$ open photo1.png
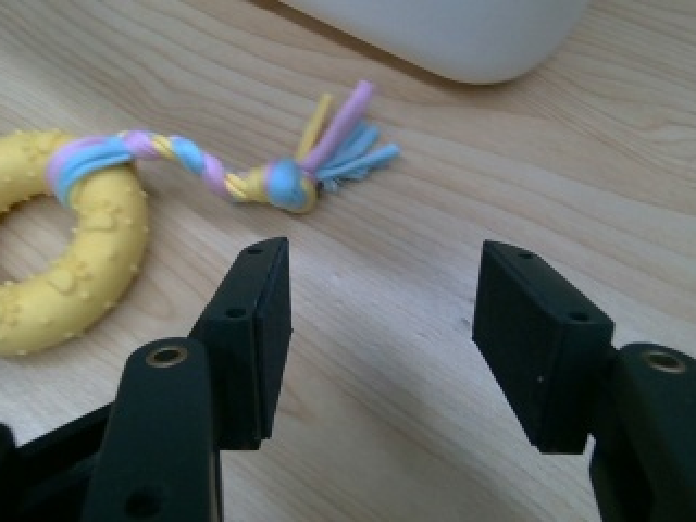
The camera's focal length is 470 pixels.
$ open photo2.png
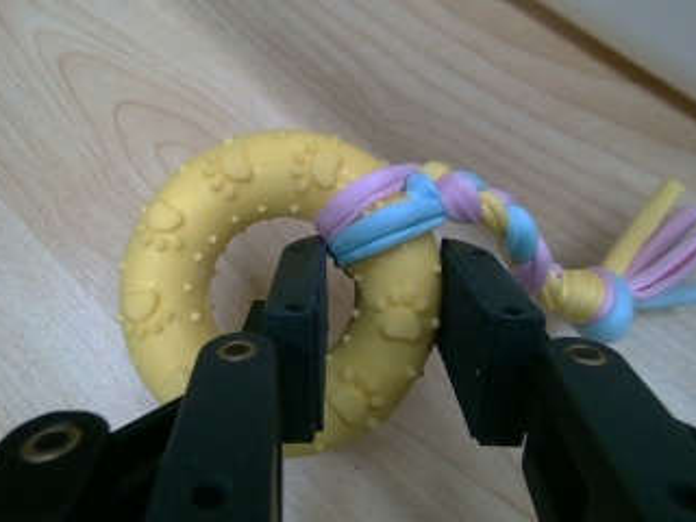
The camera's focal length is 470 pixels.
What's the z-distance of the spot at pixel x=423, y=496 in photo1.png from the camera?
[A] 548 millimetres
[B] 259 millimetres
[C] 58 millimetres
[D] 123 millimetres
[D]
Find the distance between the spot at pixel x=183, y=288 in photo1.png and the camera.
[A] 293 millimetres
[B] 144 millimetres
[B]
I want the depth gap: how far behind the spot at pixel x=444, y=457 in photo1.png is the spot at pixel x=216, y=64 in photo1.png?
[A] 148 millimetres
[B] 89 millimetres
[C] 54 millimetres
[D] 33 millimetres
[C]
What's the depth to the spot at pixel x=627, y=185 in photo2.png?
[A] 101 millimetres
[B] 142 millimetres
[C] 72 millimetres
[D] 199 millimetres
[B]
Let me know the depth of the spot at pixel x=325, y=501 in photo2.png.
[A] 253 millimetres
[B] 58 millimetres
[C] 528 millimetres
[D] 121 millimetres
[D]
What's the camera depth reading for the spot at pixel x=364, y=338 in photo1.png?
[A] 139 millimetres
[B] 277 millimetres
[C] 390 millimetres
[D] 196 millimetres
[A]
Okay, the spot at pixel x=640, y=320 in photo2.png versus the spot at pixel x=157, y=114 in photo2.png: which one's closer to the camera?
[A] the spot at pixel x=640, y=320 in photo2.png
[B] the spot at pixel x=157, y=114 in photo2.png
[A]
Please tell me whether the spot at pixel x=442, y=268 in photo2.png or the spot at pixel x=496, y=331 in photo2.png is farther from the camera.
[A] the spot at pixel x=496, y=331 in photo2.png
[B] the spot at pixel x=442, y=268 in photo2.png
[B]
